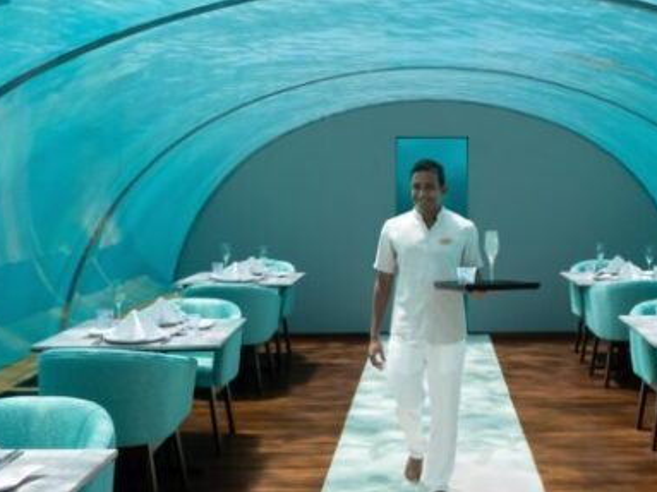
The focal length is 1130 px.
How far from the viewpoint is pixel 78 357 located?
5728 mm

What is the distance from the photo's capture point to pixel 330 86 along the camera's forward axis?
429 inches

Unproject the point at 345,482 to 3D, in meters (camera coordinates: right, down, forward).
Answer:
(0.11, 1.35, 6.54)

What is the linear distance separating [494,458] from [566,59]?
327 cm

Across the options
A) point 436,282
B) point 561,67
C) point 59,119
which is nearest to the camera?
point 436,282

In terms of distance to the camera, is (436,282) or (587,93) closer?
(436,282)

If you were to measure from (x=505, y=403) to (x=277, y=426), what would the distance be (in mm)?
1855

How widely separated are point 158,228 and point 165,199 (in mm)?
465

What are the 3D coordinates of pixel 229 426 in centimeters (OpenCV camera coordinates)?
(-67, 123, 796)

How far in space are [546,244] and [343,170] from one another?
2465mm

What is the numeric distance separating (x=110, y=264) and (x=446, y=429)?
5.47m

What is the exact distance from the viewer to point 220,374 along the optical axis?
739 cm

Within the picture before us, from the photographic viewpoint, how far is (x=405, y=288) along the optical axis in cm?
571

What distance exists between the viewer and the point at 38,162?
7.84m

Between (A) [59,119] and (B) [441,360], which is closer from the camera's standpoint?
(B) [441,360]

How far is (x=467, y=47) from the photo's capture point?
28.1 feet

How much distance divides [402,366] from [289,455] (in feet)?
5.86

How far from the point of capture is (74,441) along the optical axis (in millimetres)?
4399

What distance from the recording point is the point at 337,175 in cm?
1293

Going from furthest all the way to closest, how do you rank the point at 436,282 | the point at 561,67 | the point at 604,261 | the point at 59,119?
the point at 604,261 → the point at 561,67 → the point at 59,119 → the point at 436,282

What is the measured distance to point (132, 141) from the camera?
9265mm

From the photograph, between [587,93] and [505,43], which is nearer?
[505,43]

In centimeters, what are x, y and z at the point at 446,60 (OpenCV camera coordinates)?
(100, -155, 940)
